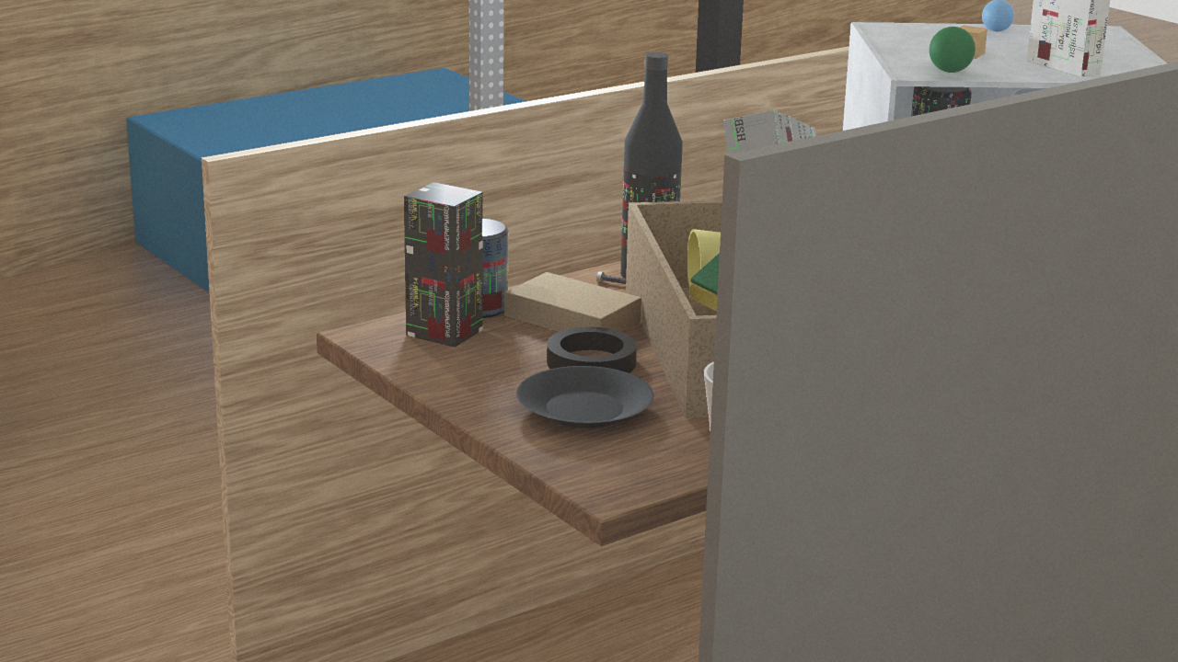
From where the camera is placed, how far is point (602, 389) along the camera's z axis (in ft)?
7.07

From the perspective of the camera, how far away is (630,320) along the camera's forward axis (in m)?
2.34

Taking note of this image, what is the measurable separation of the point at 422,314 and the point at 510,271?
0.53 m

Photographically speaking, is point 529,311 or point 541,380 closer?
point 541,380

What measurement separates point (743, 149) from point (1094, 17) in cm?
49.5

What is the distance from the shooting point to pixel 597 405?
211.8 centimetres

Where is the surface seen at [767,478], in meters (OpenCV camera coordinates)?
(0.163, 0.135, 1.713)

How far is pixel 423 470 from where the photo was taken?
2.82m

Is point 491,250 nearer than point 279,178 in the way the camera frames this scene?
Yes

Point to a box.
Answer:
(444, 263)

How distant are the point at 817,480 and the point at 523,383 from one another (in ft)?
1.57

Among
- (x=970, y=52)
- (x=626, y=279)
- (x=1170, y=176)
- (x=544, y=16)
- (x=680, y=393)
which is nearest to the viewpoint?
(x=1170, y=176)

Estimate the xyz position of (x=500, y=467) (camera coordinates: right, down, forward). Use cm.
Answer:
(-9.5, 14.7, 201.4)

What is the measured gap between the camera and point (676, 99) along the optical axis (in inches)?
113.54

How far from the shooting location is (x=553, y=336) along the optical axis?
2250mm

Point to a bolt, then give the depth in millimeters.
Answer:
(611, 279), 2476 millimeters

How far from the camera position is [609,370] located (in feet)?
7.12

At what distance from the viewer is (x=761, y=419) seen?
168.3 centimetres

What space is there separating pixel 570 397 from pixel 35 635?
123.9 cm
